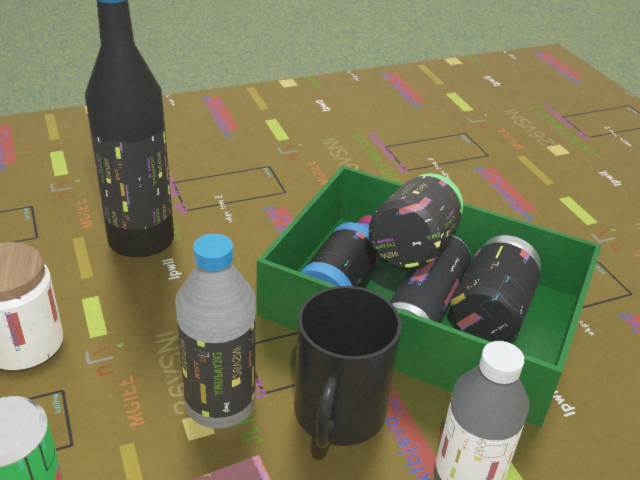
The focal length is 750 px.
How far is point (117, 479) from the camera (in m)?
0.623
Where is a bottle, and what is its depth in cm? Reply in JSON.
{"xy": [217, 337], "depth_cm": 59.7}
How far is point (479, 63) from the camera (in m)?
1.296
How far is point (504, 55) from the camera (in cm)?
132.7
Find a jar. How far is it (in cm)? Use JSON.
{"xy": [497, 289], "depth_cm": 72.2}
